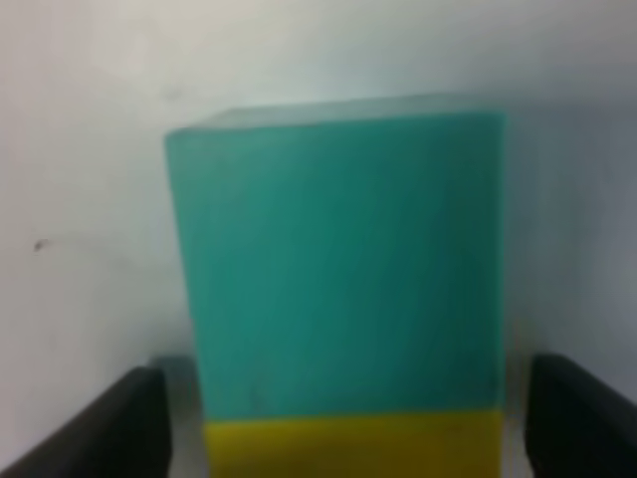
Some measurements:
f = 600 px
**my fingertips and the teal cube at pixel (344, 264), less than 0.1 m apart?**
yes

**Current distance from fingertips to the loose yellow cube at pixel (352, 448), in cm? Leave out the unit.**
2.4

